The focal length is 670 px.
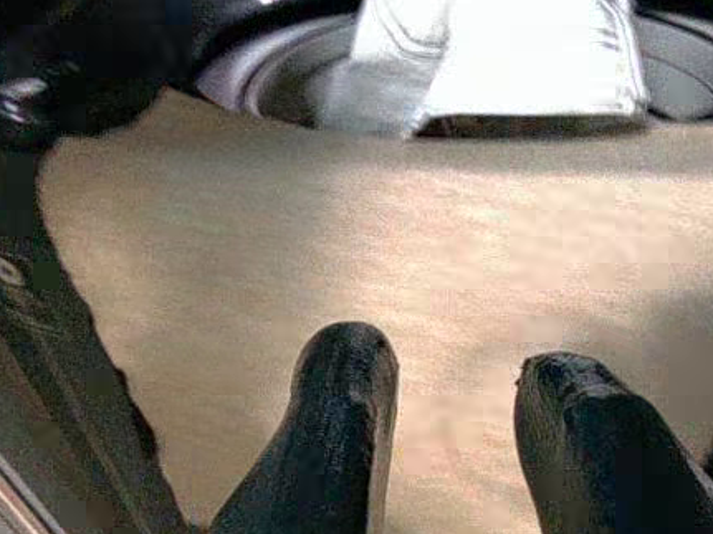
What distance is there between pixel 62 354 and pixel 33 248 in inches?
3.16

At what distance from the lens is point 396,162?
265mm

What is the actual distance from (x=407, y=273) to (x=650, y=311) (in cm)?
9.5

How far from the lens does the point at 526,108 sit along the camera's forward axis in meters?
0.27

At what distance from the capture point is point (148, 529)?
54.7 cm

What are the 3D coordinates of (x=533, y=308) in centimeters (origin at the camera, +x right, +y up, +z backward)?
(7.0, -1.6, -25.9)

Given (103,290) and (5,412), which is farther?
(5,412)

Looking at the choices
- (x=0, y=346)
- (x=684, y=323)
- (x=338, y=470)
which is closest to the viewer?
(x=338, y=470)

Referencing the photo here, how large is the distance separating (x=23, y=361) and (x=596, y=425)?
43.6cm

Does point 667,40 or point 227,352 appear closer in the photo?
point 227,352

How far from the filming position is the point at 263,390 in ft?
1.09

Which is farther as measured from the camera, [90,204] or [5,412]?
[5,412]

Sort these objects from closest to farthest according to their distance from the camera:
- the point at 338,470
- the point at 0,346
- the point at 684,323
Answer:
the point at 338,470, the point at 684,323, the point at 0,346

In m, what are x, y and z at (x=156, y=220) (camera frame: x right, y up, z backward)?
(-0.086, 0.020, -0.296)

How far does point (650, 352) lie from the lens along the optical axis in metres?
0.26

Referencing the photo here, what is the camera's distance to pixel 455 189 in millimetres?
252

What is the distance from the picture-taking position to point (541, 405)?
8.8 centimetres

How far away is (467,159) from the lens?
0.26 m

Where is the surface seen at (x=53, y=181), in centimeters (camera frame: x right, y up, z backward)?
(-13.2, 3.7, -30.5)

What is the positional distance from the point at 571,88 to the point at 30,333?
33.5cm

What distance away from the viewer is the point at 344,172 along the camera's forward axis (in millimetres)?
268

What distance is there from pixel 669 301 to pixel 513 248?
6.2 cm

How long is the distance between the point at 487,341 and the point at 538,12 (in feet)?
0.44
